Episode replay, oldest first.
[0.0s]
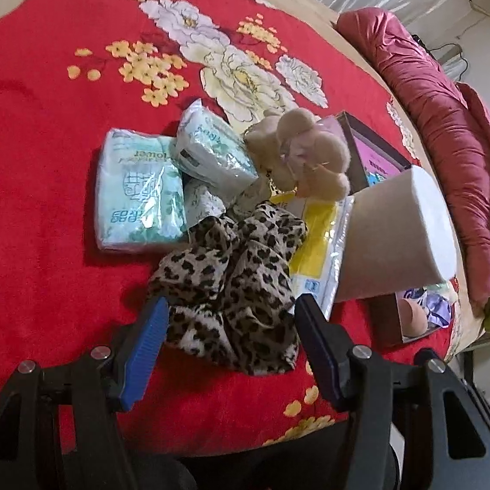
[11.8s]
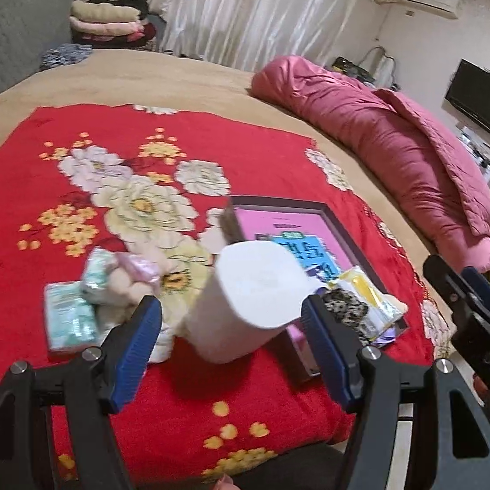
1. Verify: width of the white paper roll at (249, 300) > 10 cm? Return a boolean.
False
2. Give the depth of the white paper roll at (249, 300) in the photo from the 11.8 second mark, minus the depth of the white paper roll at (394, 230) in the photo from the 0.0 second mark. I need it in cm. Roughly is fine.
6 cm
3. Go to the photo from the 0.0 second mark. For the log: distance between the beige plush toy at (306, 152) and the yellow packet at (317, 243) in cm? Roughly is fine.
About 6 cm
